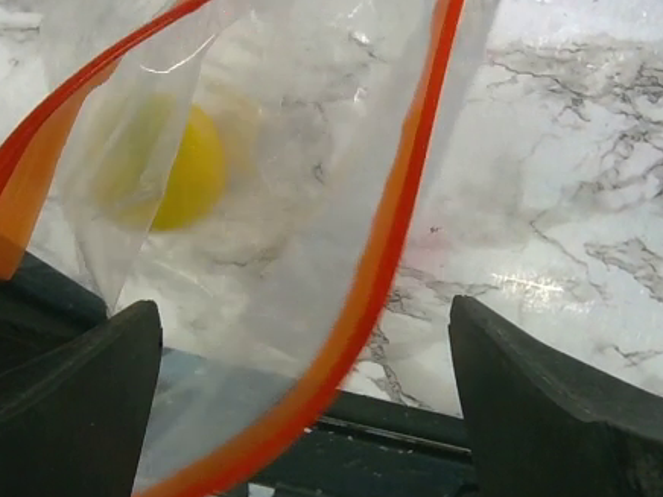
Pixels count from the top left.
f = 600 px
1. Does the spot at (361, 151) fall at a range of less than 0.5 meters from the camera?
Yes.
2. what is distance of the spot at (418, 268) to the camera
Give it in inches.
13.1 inches.
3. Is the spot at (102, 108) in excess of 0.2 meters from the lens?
Yes.
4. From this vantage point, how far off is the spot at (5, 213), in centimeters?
Close to 9.8 centimeters.
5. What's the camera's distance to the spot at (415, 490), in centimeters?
Approximately 36.7 centimeters.
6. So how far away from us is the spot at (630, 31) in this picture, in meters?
0.293 meters.
